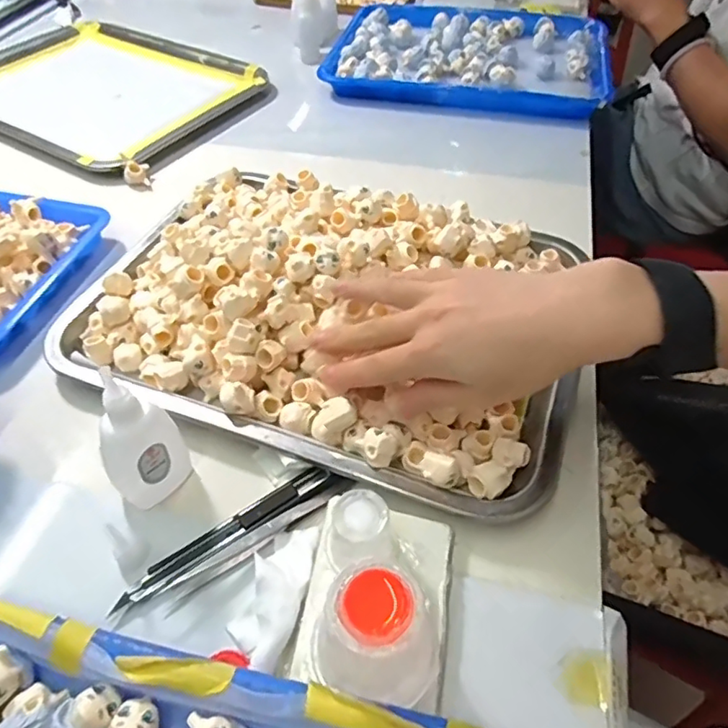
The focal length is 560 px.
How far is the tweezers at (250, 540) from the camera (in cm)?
30.8
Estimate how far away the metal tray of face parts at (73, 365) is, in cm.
40.0
